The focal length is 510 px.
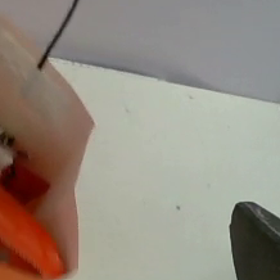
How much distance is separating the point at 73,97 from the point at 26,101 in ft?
0.137

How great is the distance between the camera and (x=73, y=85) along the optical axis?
728 millimetres

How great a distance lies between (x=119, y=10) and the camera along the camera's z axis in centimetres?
67.9

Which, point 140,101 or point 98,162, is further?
point 140,101

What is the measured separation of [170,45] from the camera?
2.500 feet

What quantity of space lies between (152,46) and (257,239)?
2.149 ft

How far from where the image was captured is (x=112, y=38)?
729 millimetres

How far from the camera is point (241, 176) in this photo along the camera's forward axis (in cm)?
81.4

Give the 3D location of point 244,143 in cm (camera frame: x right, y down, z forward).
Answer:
(17.3, 0.6, 85.3)

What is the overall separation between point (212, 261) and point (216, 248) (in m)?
0.022

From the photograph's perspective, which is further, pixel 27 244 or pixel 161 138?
pixel 161 138

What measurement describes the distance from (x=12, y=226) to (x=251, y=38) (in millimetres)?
564

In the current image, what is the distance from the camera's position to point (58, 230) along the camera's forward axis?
0.342 metres

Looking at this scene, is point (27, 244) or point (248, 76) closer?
point (27, 244)

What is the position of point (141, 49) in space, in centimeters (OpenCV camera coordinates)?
(0.2, -13.5, 76.2)

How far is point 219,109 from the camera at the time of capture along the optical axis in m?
0.861

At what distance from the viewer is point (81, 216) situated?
63.5 centimetres
